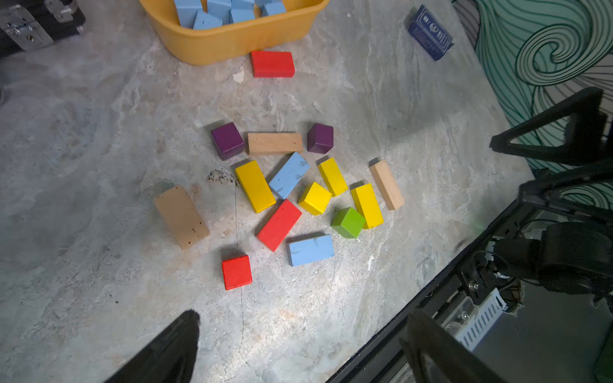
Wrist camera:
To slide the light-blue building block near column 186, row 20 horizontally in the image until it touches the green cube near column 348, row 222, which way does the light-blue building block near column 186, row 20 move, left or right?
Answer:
Right.
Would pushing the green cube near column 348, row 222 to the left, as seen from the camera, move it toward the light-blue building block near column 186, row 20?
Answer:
Yes.
